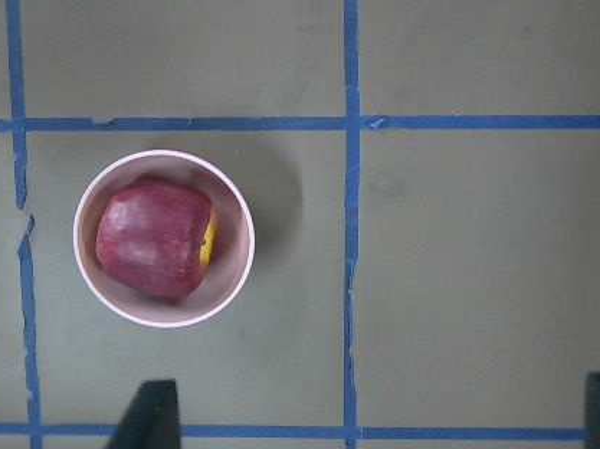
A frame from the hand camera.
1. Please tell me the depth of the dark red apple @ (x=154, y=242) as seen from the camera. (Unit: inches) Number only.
16.9
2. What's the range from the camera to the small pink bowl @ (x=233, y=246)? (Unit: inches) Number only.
18.8
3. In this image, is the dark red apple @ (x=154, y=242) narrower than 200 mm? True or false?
true
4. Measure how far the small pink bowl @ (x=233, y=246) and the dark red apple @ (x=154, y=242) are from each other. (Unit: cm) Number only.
6.6
